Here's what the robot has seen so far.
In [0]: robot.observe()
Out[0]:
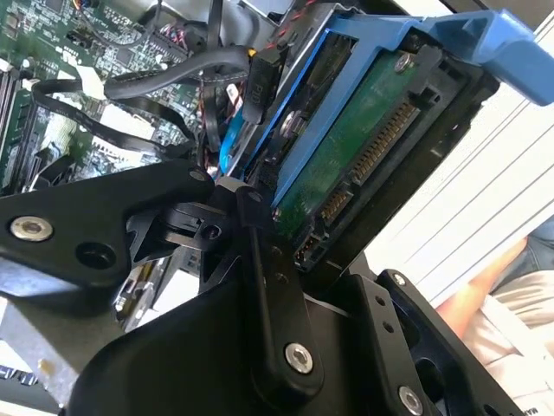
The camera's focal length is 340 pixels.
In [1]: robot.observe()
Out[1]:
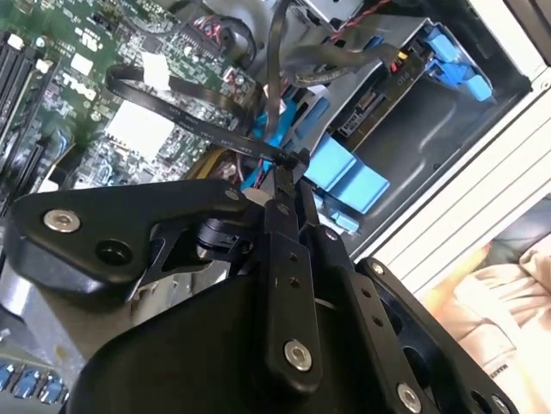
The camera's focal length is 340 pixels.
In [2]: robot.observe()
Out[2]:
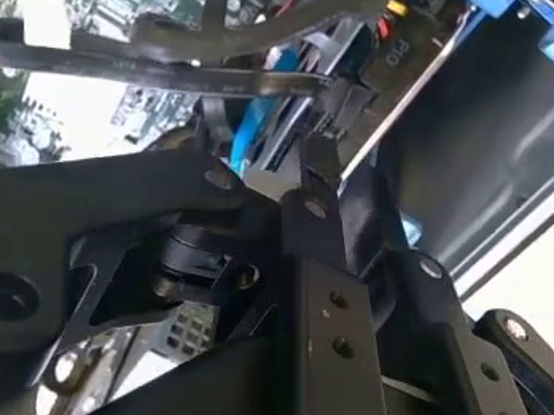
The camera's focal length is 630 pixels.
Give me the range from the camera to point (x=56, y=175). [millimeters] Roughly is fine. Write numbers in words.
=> ninety-one millimetres
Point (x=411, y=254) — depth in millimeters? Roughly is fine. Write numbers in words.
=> one hundred twenty millimetres
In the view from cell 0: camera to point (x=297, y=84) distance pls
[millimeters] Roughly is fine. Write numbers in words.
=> one hundred sixty-three millimetres
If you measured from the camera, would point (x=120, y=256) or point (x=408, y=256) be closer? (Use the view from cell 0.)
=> point (x=120, y=256)
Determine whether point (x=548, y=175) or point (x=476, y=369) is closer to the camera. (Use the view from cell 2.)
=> point (x=476, y=369)
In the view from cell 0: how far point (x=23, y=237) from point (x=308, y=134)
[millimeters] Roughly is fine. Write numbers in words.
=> ninety-six millimetres
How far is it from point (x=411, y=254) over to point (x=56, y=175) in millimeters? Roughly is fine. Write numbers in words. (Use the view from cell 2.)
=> sixty-five millimetres
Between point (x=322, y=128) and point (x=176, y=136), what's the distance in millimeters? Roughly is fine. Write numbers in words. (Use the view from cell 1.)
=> one hundred sixty-four millimetres
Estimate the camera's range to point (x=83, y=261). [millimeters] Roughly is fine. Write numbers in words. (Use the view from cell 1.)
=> sixty-four millimetres
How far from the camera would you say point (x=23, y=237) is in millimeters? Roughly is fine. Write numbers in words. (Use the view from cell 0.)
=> sixty-two millimetres
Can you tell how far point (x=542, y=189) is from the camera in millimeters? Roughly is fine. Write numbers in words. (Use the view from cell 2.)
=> one hundred seventy-eight millimetres
